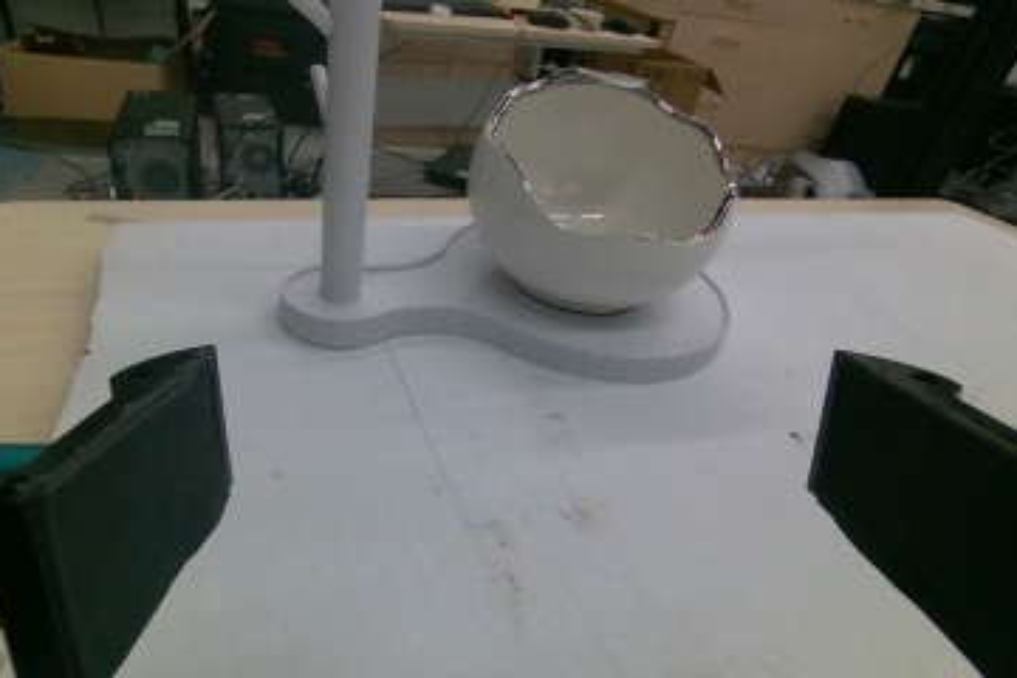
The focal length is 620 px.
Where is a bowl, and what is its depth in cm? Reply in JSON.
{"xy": [600, 199], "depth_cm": 36.6}
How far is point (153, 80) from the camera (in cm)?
213.5
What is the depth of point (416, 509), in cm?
22.1
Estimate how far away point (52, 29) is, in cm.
231.1
